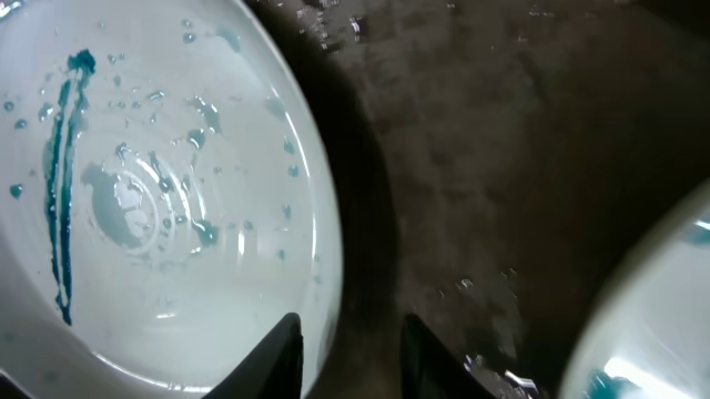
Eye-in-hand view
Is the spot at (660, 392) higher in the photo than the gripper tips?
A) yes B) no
B)
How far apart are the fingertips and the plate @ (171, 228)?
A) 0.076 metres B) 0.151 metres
A)
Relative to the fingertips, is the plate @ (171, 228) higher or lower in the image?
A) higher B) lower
A)
